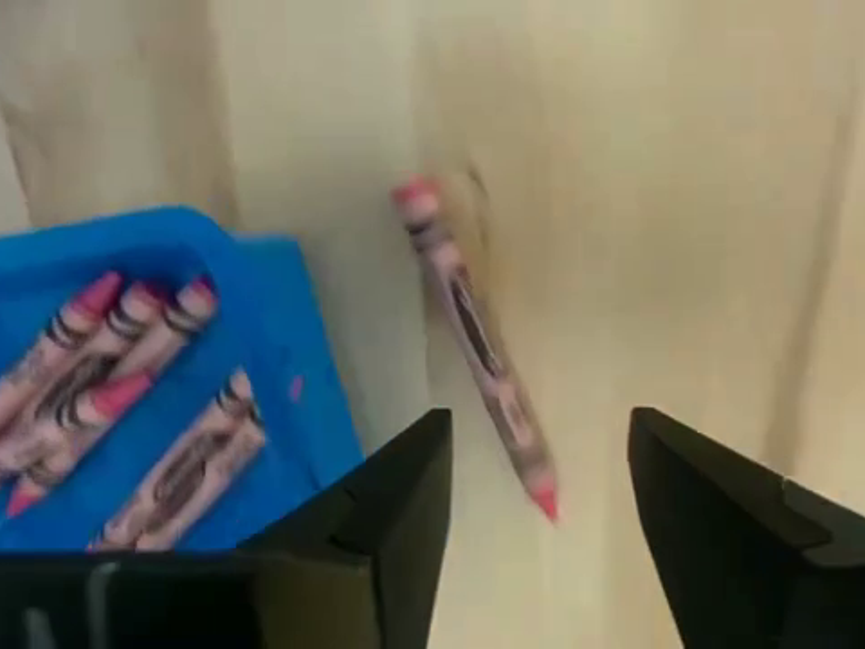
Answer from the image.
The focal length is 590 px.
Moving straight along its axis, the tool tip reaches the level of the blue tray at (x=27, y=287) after 3.4 cm.
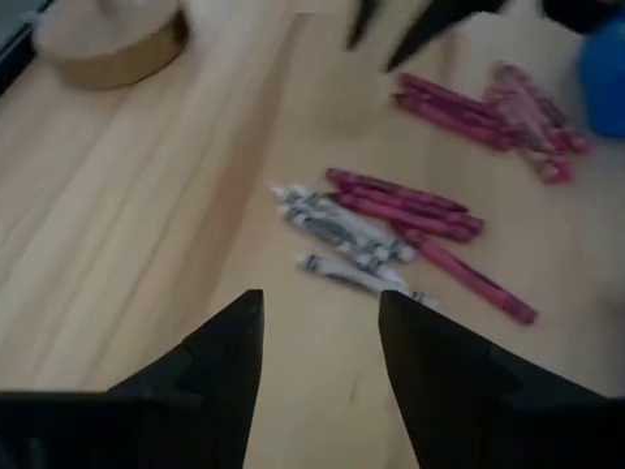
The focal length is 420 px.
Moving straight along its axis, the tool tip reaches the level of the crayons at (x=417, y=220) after 14.3 cm.
